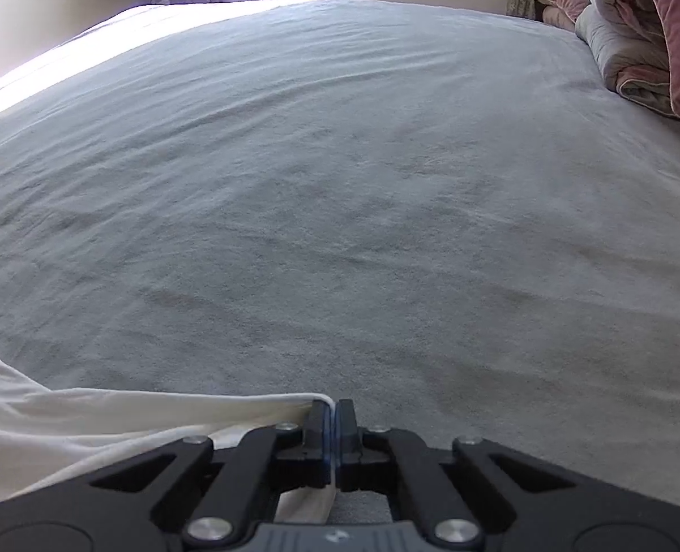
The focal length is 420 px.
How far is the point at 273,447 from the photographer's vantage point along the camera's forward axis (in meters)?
0.087

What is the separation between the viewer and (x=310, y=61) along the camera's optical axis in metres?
0.545

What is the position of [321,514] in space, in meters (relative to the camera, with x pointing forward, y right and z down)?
(0.132, -0.006, 0.085)

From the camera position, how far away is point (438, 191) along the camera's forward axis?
299 mm

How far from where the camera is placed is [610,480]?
0.145 metres

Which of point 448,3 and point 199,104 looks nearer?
point 199,104

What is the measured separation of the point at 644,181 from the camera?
0.327 meters

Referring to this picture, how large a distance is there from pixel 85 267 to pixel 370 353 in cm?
19.5

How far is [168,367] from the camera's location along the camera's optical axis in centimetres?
19.2

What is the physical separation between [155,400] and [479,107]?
1.403 feet

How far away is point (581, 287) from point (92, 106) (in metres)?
0.606

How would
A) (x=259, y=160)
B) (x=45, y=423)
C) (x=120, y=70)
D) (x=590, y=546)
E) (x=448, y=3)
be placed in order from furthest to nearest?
(x=448, y=3) > (x=120, y=70) > (x=259, y=160) > (x=45, y=423) > (x=590, y=546)

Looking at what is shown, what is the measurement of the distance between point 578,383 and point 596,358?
0.022m

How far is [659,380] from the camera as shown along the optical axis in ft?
0.587

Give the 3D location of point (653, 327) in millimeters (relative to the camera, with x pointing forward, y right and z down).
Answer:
(205, 192, 28)

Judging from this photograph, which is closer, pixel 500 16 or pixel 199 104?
pixel 199 104

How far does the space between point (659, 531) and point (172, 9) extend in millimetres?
1564

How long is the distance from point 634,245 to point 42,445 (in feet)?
1.249

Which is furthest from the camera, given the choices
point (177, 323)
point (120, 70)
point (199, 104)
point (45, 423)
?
point (120, 70)

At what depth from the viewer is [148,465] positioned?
0.074 meters

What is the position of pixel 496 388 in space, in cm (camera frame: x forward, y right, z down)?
(18.4, 7.4, 5.2)

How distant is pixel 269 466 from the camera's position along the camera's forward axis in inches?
3.14

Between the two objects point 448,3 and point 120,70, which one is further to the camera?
point 448,3
